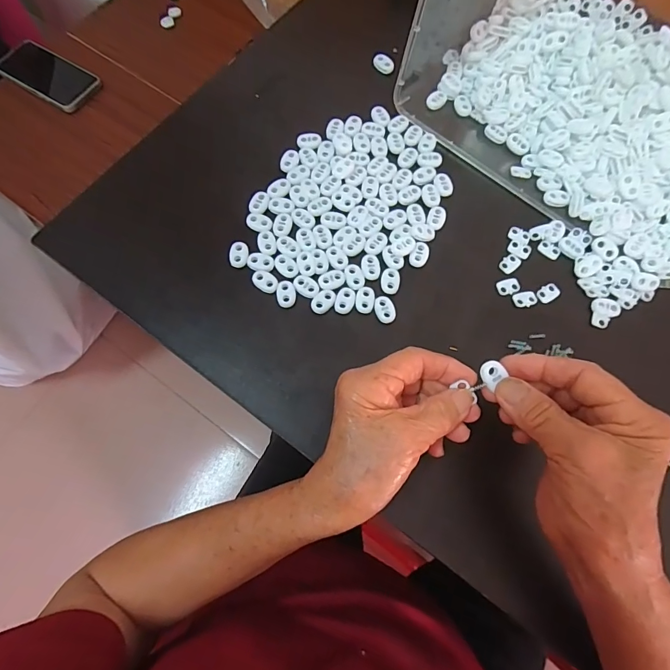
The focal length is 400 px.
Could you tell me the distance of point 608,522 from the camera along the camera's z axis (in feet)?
0.630

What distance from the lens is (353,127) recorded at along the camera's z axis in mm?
378

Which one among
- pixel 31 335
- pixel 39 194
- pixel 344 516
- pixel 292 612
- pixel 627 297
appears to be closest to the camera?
pixel 344 516

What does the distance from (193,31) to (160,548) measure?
848 millimetres

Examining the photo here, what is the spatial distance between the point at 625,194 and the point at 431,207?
162mm

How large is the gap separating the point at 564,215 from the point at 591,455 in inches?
9.38

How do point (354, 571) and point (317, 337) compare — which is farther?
point (354, 571)

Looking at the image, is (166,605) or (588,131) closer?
(166,605)

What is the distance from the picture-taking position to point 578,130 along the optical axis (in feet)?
1.177

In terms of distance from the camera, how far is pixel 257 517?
24.3cm

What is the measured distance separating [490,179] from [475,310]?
129 millimetres

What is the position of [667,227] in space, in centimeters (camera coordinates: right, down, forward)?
(28.5, -9.2, 34.5)

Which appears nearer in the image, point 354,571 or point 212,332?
point 212,332

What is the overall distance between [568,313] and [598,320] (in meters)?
0.024

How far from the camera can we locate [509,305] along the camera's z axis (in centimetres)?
33.5

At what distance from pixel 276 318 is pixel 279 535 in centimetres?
15.9

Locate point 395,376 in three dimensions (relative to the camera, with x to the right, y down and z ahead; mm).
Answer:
(35, 24, 232)

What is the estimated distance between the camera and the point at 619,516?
19.2 centimetres

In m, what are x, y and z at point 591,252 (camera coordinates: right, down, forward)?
(0.219, -0.071, 0.344)

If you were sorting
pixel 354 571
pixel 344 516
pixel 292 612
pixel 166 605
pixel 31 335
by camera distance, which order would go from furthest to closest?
pixel 31 335, pixel 354 571, pixel 292 612, pixel 166 605, pixel 344 516

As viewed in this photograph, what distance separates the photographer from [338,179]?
1.186 feet

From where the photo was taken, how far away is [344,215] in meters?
0.350

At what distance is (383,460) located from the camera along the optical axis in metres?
0.217
